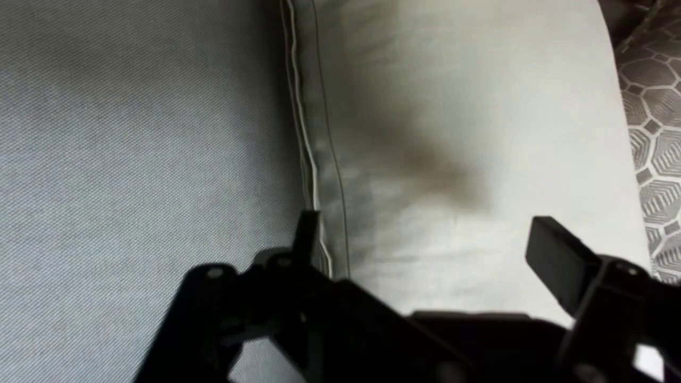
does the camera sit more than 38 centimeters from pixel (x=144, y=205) no
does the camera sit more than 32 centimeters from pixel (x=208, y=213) no
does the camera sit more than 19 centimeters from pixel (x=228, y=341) no
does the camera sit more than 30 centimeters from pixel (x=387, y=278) no
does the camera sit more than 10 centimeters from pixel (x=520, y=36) yes
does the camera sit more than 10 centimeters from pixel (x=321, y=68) yes
